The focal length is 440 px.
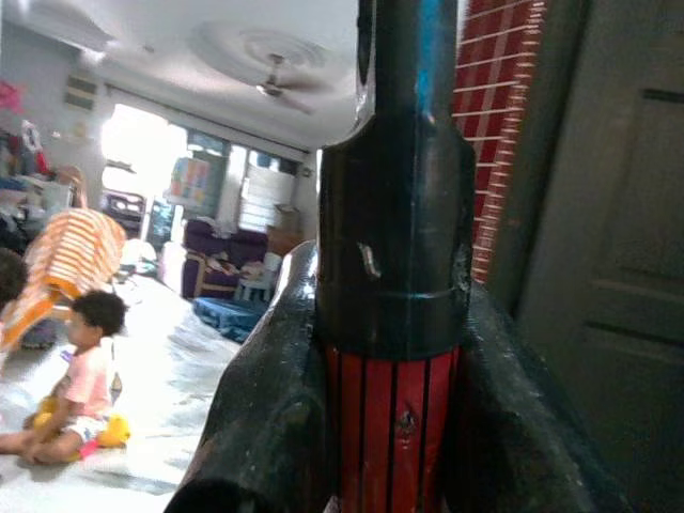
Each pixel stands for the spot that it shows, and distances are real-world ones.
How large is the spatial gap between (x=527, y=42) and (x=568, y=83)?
0.110 metres

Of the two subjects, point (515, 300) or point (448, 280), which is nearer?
point (448, 280)

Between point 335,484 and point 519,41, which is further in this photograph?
point 519,41

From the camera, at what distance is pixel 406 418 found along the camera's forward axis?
0.201 ft

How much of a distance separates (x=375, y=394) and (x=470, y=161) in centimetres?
3.5

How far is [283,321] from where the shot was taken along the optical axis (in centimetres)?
6.8

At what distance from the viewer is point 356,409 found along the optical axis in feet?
0.205

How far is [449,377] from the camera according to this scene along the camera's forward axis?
2.47 inches

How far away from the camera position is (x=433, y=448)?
6.3cm

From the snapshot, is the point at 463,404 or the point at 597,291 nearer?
the point at 463,404

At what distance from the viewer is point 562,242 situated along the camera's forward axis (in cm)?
82.9

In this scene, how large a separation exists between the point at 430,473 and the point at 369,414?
13mm

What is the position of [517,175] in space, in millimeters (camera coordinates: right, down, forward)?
(315, -146, 793)

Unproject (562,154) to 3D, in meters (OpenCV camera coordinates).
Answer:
(0.401, -0.187, 0.799)

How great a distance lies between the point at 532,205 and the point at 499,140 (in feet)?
0.471

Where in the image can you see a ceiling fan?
(271, 88)

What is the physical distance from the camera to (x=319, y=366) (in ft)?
0.203

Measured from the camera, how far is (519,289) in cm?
84.5
